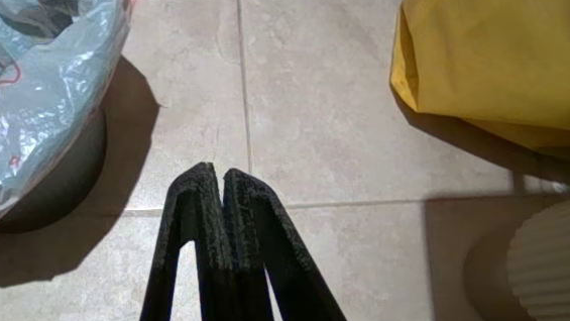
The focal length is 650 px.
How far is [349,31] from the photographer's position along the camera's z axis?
742 mm

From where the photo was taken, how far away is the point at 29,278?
0.619m

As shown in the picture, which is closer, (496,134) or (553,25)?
(553,25)

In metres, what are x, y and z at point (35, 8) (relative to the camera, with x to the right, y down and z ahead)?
(-0.192, -0.118, 0.478)

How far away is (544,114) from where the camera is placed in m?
0.612

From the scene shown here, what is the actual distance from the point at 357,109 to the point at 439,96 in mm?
91

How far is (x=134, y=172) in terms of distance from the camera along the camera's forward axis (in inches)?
26.17

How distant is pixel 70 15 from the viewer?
454mm

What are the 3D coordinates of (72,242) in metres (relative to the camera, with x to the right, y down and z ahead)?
(-0.221, 0.083, 0.635)

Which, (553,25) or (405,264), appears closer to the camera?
(553,25)

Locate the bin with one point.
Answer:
(66, 181)

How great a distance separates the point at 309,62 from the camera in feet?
2.383

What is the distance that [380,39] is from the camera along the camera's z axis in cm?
74.6

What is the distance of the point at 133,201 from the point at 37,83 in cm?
27.0

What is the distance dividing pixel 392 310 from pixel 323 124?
20.7 centimetres

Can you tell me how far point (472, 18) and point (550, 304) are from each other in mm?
253

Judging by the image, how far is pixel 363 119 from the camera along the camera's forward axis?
0.721 metres

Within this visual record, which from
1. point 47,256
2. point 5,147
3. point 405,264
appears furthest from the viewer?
point 405,264
